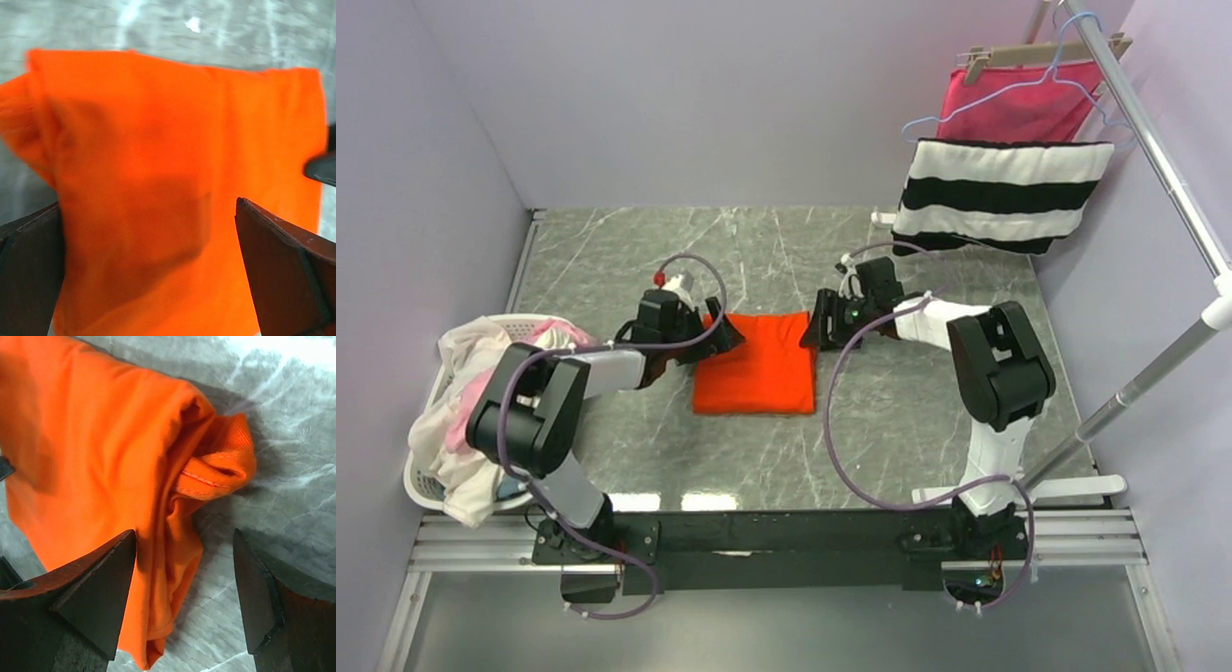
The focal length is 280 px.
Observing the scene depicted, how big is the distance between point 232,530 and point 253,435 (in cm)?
5.3

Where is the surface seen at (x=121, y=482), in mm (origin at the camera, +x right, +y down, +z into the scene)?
(-25, -12, 151)

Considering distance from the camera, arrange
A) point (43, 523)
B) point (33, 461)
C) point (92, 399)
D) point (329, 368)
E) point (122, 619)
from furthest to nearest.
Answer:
point (43, 523) → point (33, 461) → point (92, 399) → point (122, 619) → point (329, 368)

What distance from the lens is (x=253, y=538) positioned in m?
0.14

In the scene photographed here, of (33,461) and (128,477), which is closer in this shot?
(128,477)

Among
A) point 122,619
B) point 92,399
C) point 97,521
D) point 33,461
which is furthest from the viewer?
point 33,461

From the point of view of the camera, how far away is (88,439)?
0.529 ft

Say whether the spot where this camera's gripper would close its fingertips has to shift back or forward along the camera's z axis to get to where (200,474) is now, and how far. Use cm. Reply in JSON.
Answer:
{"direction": "back", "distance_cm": 3.0}

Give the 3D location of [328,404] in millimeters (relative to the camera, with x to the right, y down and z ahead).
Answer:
(62, -39, 101)

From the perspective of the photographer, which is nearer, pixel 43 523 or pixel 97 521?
pixel 97 521

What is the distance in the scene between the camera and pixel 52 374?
17.7 cm

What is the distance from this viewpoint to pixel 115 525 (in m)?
0.17

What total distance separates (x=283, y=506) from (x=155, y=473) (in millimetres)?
62

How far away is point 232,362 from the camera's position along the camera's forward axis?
4.83 inches

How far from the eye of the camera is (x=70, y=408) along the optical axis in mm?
171

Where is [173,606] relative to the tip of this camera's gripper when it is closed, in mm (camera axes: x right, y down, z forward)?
(-5, 46, 23)

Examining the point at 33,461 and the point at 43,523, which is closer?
the point at 33,461

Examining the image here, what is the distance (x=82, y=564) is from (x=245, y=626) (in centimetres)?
6.9

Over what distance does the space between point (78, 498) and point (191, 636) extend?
12.9 cm

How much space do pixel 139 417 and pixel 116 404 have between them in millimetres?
20

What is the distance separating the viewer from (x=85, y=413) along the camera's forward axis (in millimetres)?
160

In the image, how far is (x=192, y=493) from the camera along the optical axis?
0.12 m

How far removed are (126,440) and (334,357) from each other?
0.10 metres

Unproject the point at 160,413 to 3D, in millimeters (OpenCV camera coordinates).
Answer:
(-3, -40, 123)

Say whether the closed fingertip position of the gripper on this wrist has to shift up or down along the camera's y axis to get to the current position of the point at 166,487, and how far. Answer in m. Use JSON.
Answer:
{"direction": "up", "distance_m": 0.025}

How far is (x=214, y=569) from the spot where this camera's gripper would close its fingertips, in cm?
3.6

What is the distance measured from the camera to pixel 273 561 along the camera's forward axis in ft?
0.31
